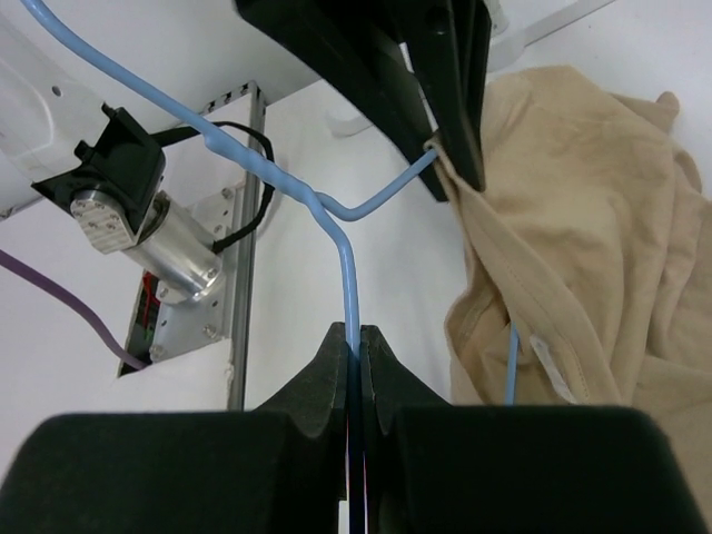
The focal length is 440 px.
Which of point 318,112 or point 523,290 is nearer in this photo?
point 523,290

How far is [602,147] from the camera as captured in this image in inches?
11.49

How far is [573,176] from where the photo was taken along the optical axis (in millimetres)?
291

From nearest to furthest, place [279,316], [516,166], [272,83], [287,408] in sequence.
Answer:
1. [287,408]
2. [516,166]
3. [279,316]
4. [272,83]

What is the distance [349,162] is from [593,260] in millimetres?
267

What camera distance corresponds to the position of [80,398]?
415mm

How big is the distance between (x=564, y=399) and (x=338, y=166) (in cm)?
30.9

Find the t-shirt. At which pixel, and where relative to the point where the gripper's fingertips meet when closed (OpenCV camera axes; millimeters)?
(579, 223), offset (131, -51, 111)

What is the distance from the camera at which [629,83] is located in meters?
0.35

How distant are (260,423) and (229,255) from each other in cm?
41.4

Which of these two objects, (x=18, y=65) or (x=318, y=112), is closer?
(x=18, y=65)

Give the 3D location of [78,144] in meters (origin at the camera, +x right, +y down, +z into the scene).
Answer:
(-0.200, -0.090, 0.304)

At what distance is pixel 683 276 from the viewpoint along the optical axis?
9.62 inches

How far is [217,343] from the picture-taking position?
1.231 ft

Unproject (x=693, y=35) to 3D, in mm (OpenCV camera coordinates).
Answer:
(266, -192, 350)

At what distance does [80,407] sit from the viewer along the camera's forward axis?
408mm

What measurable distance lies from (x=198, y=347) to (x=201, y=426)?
37.5cm

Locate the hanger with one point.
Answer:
[348,273]

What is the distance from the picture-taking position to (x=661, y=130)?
0.30 metres
